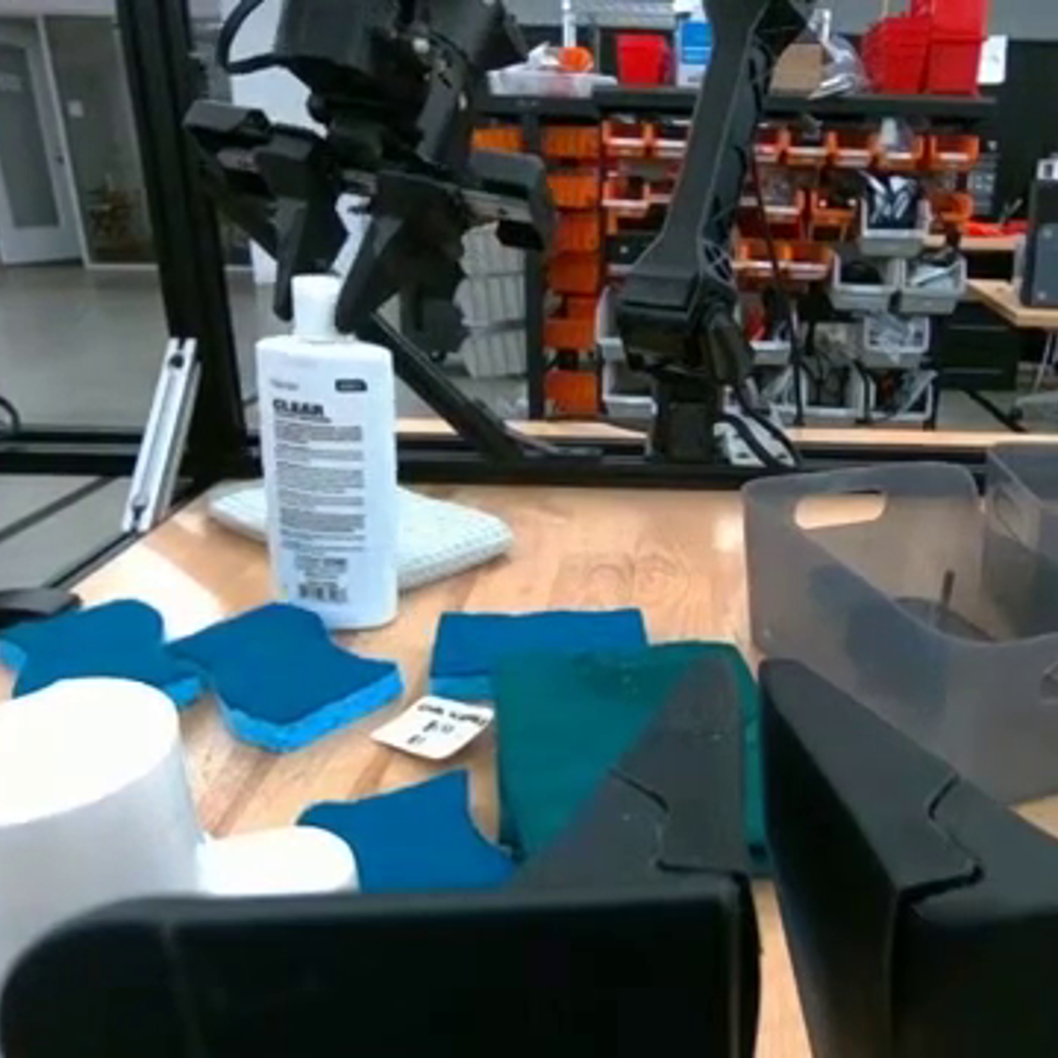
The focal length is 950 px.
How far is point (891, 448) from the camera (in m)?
0.785
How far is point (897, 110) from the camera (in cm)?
198.1
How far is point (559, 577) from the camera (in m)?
0.569
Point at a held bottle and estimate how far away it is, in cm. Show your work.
Position in the image: (327, 398)
Edges: (319, 274), (339, 626)
Size in the image = sqrt((339 - 319)**2 + (626 - 274)**2) = 353 px
Physical size ~ 17.4 cm
Depth = focal length * physical size / size in the image = 950 * 17.4 / 353 = 46.8 cm
